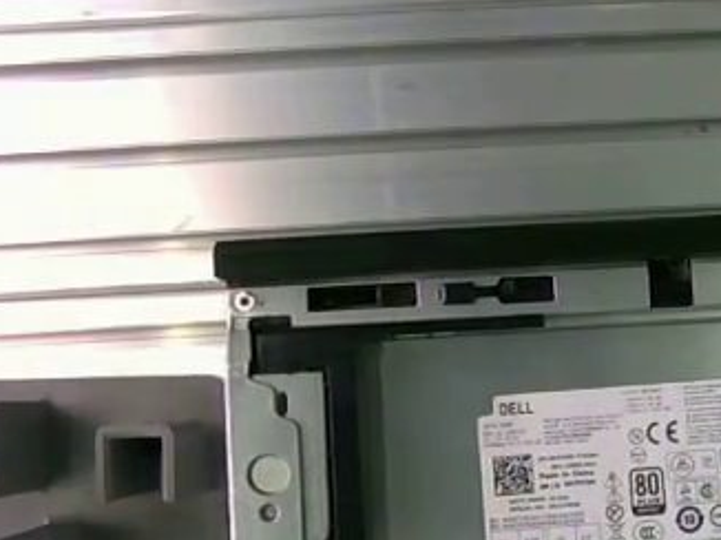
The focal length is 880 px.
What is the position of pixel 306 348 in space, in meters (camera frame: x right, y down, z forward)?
(-0.013, 0.019, 0.215)

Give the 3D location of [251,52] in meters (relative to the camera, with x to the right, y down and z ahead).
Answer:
(-0.046, -0.095, 0.405)

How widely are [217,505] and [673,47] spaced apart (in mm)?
282

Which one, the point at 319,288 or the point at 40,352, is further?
the point at 40,352

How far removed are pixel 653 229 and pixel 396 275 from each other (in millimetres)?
64

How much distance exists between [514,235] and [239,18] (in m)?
0.237

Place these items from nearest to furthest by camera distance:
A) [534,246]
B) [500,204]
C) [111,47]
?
[534,246] → [500,204] → [111,47]

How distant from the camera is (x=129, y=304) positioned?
1.301 ft

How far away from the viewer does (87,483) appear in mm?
382

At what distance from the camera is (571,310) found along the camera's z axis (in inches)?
8.26

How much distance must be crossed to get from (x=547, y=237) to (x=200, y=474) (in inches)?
8.23

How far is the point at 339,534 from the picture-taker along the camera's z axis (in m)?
0.207

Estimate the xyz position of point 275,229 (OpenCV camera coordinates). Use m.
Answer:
(-0.036, -0.017, 0.393)

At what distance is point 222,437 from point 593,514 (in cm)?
20.5

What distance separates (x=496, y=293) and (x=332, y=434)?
52 mm

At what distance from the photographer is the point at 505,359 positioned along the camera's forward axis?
0.717 feet

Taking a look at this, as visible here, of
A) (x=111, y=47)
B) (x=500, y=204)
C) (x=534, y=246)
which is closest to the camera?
(x=534, y=246)

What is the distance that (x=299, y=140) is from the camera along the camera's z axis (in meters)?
0.397

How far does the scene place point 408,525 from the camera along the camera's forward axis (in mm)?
216

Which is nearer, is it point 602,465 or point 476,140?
point 602,465

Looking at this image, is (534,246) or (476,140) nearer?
(534,246)

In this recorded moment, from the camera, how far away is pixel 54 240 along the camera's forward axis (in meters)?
0.404

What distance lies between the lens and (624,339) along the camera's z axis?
0.215 metres
